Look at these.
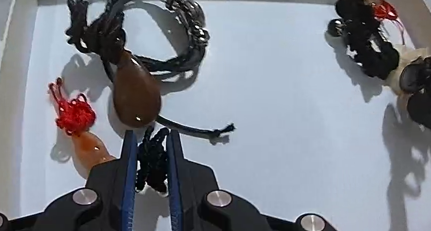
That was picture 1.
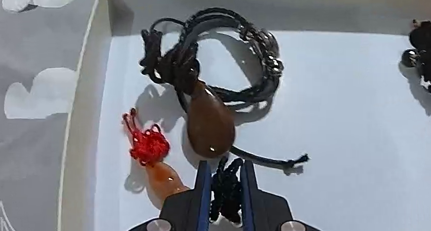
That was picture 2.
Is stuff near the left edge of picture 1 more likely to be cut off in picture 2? No
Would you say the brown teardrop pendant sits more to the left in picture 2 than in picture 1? No
